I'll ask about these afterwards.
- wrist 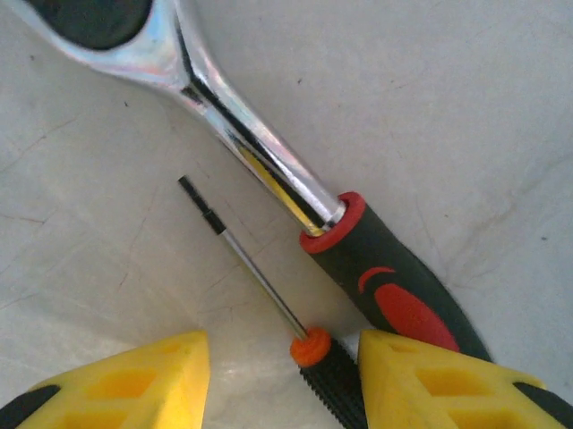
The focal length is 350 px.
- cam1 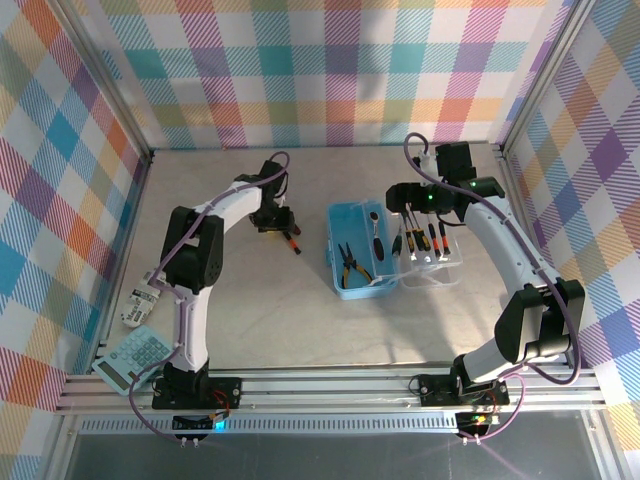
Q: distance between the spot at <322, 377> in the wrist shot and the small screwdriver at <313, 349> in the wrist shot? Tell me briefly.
About 0.7 centimeters, straight-line.
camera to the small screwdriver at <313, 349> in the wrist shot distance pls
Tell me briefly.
8.8 centimeters, roughly.
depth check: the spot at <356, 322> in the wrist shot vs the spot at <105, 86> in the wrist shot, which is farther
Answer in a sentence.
The spot at <356, 322> in the wrist shot is further.
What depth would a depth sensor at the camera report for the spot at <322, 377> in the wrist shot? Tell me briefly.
8.7 centimeters, roughly.
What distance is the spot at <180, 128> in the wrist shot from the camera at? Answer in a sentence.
It's 7.9 centimeters away.
